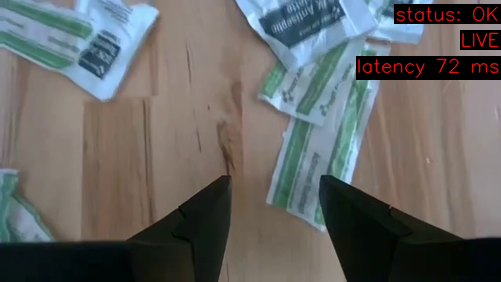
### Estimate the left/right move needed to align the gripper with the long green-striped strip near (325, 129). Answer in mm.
Just about 21 millimeters right.

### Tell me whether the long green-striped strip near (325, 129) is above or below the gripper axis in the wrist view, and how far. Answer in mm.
Just 20 millimeters up.

